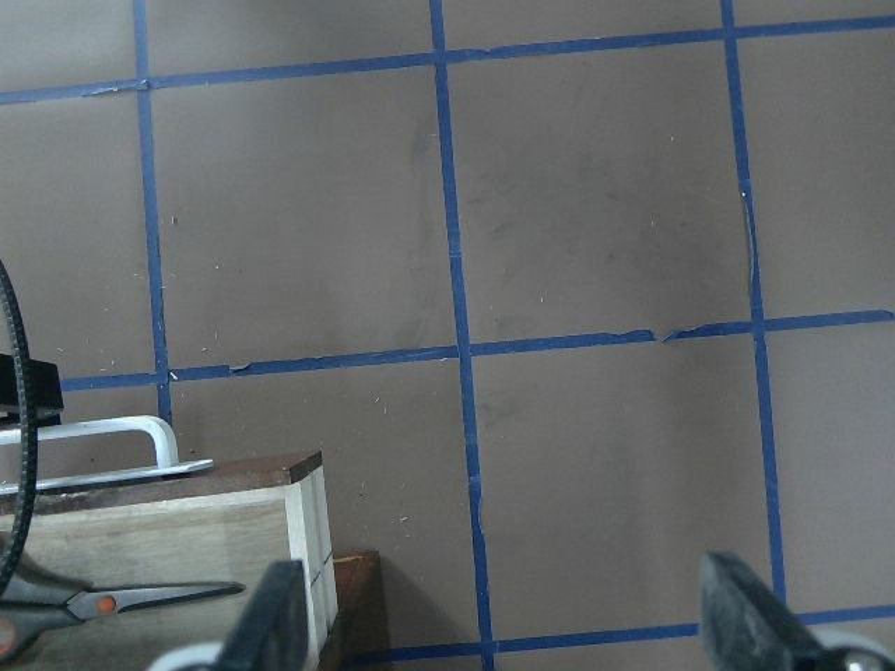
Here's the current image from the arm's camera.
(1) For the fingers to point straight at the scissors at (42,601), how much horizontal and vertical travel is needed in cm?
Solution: I'd say 24.5 cm left and 11.3 cm down.
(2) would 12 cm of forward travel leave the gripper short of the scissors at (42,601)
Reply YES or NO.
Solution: YES
